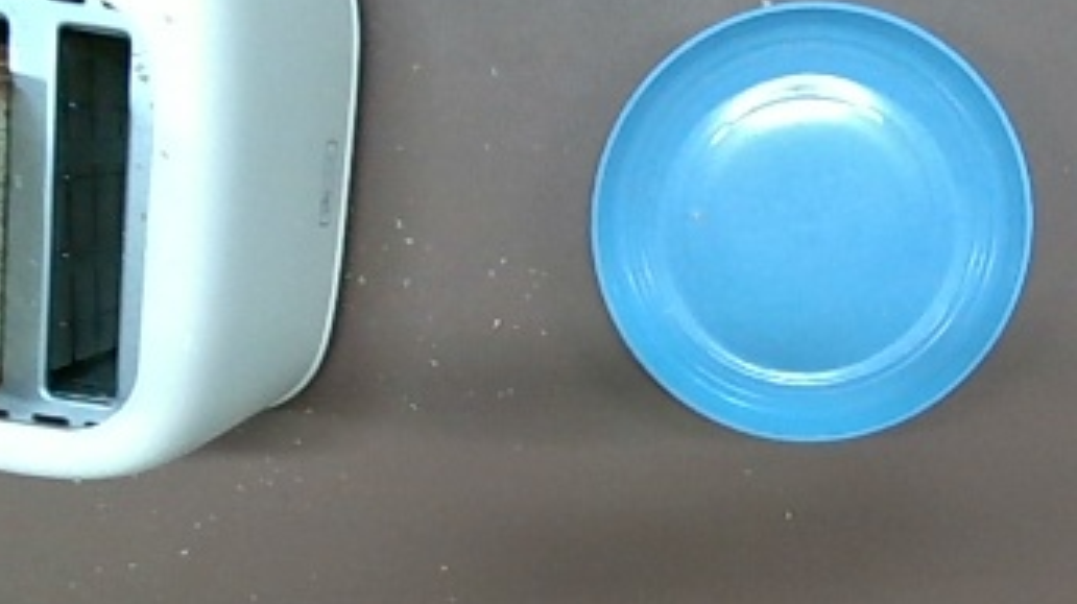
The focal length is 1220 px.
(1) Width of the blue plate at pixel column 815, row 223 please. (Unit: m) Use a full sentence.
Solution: From the image, the width of the blue plate at pixel column 815, row 223 is estimated at 0.199 m.
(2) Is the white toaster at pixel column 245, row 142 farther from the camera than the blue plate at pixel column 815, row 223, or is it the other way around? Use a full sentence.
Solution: As for the white toaster at pixel column 245, row 142 and the blue plate at pixel column 815, row 223, the farther away is the blue plate.
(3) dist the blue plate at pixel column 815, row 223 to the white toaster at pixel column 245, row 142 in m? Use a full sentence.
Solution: The blue plate at pixel column 815, row 223 and the white toaster at pixel column 245, row 142 are 0.256 m apart.
